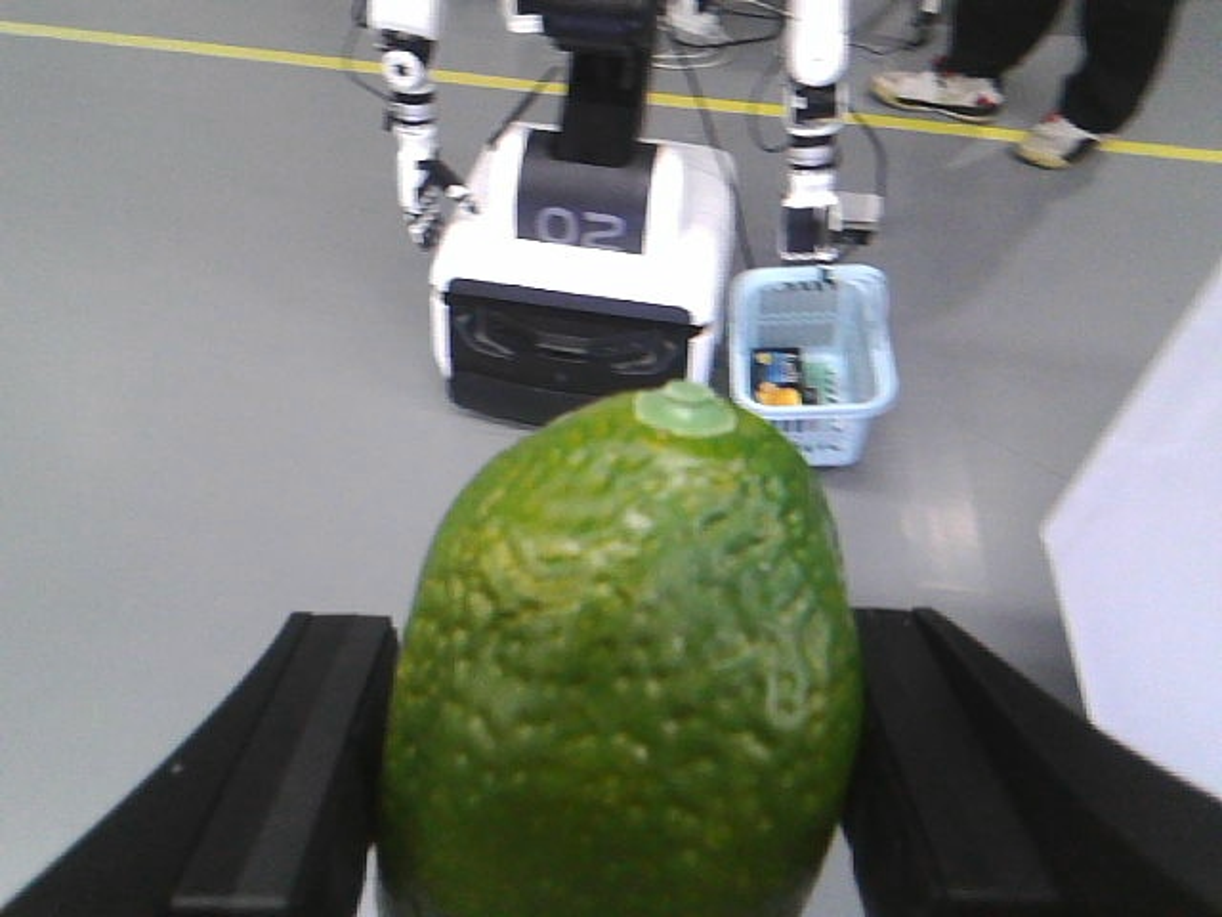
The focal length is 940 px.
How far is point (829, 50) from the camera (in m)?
1.26
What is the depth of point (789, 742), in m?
0.10
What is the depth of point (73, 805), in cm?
118.6
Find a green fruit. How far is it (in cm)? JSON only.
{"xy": [625, 707], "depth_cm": 9.4}
